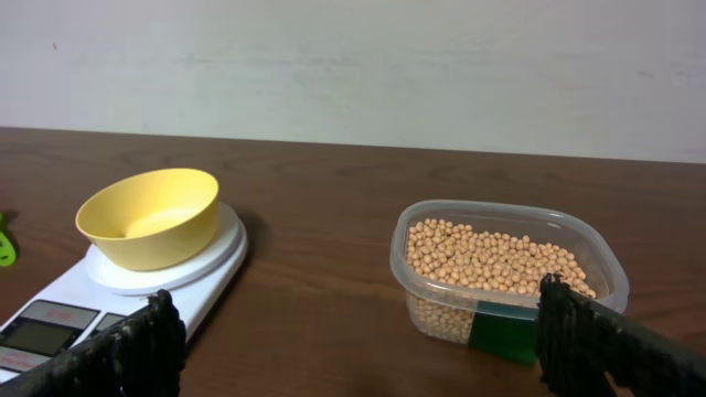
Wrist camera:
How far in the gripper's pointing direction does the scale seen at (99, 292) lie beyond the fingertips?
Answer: About 6.8 in.
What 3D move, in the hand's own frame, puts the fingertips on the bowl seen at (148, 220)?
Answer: 8.1 in to the left; 4.0 in down; 9.7 in forward.
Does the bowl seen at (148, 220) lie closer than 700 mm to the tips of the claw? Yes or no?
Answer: Yes.
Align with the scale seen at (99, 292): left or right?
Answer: Left.
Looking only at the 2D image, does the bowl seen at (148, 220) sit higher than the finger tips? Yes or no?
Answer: Yes.
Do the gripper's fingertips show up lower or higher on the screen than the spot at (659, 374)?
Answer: Higher.
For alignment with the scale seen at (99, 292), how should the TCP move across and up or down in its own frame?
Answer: 8.6 in to the left; 5.2 in down.
